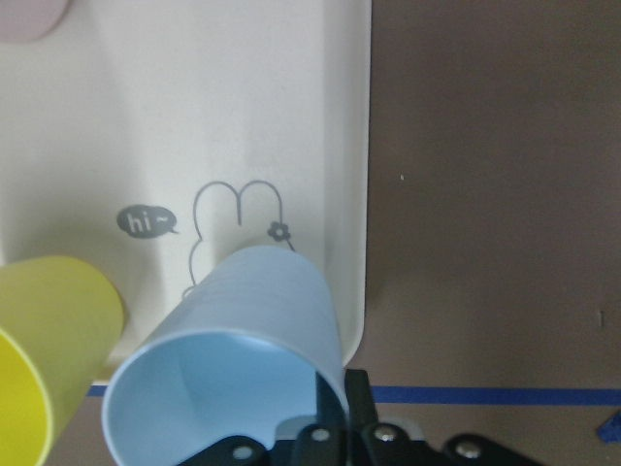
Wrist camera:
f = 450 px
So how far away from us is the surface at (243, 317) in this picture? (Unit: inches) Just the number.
5.6
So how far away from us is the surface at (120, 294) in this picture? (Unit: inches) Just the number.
9.8
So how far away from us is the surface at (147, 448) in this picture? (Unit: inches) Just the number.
6.2
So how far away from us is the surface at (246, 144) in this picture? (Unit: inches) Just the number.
9.1
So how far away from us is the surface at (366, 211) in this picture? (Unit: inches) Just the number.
9.3
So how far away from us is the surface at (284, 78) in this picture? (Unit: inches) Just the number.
8.8
